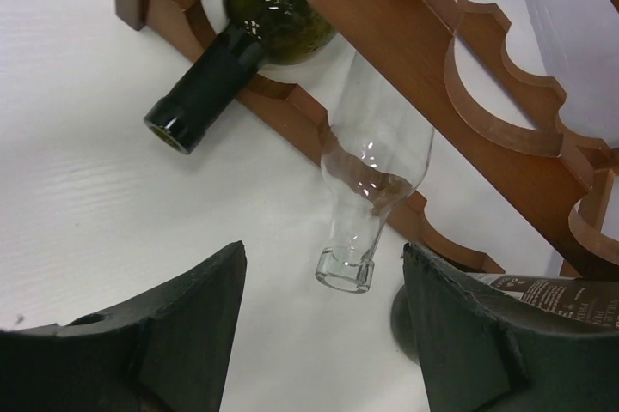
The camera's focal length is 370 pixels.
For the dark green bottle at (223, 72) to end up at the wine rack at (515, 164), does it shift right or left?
right

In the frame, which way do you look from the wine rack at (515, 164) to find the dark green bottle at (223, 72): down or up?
up

